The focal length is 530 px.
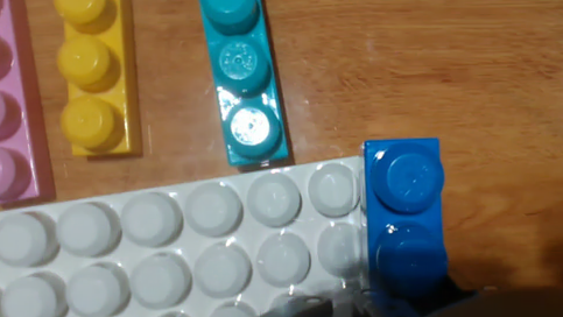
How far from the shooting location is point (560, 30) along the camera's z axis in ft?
1.005

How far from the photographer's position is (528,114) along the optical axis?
30.3 centimetres

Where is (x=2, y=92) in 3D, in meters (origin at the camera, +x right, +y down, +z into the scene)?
(-0.144, -0.034, 0.287)

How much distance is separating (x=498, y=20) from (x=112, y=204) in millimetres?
244

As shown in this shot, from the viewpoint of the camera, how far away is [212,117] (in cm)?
31.1

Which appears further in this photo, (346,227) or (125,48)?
(125,48)

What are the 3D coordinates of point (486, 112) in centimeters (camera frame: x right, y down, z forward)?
(12.1, -2.7, 30.4)

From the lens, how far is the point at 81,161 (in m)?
0.312

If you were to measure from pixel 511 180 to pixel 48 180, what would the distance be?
0.866 feet

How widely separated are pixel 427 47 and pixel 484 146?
6.8cm

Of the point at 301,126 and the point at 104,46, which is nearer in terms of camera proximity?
the point at 104,46

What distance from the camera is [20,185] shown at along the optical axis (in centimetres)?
28.7

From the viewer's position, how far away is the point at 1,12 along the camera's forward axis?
0.300 m

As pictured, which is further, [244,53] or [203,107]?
[203,107]

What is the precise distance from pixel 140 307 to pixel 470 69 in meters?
0.228

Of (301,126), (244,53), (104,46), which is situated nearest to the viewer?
(244,53)

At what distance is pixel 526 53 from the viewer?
0.306 metres

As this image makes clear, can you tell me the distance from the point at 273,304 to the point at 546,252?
162 mm

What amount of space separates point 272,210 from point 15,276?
13.8 cm

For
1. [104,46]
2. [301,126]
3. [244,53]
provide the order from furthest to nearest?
[301,126]
[104,46]
[244,53]

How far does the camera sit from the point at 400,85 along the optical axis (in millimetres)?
307

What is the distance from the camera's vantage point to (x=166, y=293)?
0.273 meters

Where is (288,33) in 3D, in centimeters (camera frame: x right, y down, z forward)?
(0.4, -7.4, 31.2)
